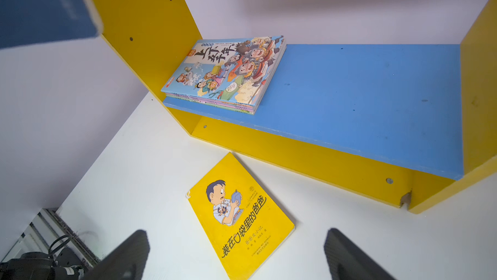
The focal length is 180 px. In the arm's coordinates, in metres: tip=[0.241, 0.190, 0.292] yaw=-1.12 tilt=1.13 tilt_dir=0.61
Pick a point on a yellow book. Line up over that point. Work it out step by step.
Yellow book: pixel (245, 225)
Spot straight below the gripper: (286, 270)
Offset right in the image ≈ -0.067 m
Offset up in the image ≈ 0.069 m
Image right, in the arm's axes = (cos(yaw), sin(yaw)) = (cos(-1.12), sin(-1.12)) = (0.436, -0.900)
Image up, in the arm's axes = (-sin(yaw), cos(yaw)) = (0.900, 0.436)
Move = offset right · image right + offset up · image up = -0.067 · (0.436, -0.900) + 0.069 · (0.900, 0.436) = (0.033, 0.090) m
Goal = tip + move = (0.241, 0.190) + (0.033, 0.090) = (0.274, 0.280) m
Distance to move = √(0.033² + 0.090²) = 0.096 m
Lined up before the move (within 0.02 m)? 0.096 ≥ 0.02, so no
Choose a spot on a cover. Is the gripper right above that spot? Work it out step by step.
Cover: pixel (225, 71)
Spot straight below the gripper: (286, 270)
Offset right in the image ≈ -0.057 m
Offset up in the image ≈ 0.305 m
Image right, in the arm's axes = (cos(yaw), sin(yaw)) = (cos(-1.12), sin(-1.12)) = (0.436, -0.900)
Image up, in the arm's axes = (-sin(yaw), cos(yaw)) = (0.900, 0.436)
Move = offset right · image right + offset up · image up = -0.057 · (0.436, -0.900) + 0.305 · (0.900, 0.436) = (0.250, 0.184) m
Goal = tip + move = (0.241, 0.190) + (0.250, 0.184) = (0.491, 0.374) m
Distance to move = √(0.250² + 0.184²) = 0.310 m
Lined up (within 0.02 m)? 0.310 ≥ 0.02, so no
